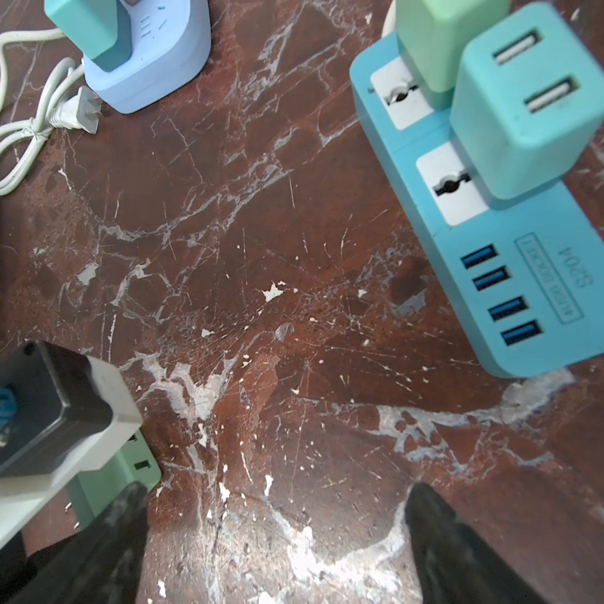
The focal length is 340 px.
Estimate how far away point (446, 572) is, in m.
0.074
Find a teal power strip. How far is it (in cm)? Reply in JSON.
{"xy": [545, 300], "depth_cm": 12.6}
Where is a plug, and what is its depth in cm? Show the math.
Pixel: (535, 93)
Opposite edges: (483, 33), (570, 167)
Size in pixels = √((570 - 483)² + (167 - 33)²) = 160 px
Real size ≈ 4.9 cm
Distance = focal length · real size / size in pixels = 340 · 4.9 / 160 = 10.4 cm
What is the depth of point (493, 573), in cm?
6.3
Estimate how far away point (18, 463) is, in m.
0.108
